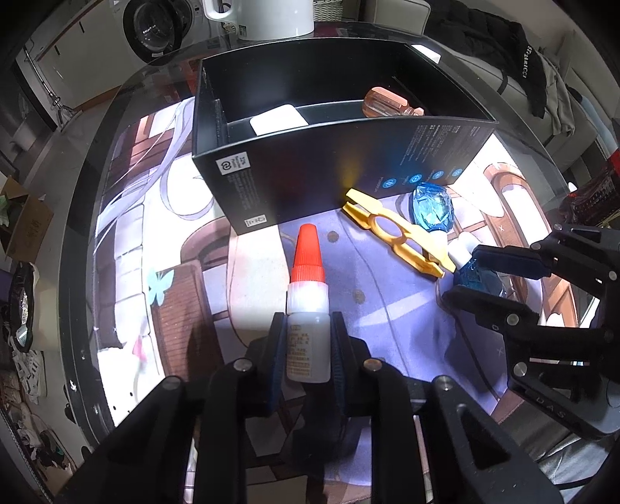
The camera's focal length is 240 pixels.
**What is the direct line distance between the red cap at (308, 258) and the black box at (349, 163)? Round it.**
Approximately 5 centimetres

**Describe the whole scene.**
A table with a colourful printed surface holds an open black box, a small white bottle, a yellow plastic tool and shiny blue wrapped items. Dark gripper jaws reach in from the bottom and right edges. A front-loading washing machine and a seat with dark clothing on it are visible in the background.

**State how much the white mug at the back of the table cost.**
The mug's price can't be told from the photo.

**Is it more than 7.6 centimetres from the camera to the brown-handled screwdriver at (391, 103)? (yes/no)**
Yes

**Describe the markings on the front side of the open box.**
It has white printed labels, small lines of text and a row of round blue icons.

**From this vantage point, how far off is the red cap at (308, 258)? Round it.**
Approximately 13 centimetres

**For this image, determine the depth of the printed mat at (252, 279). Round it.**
Approximately 14 centimetres

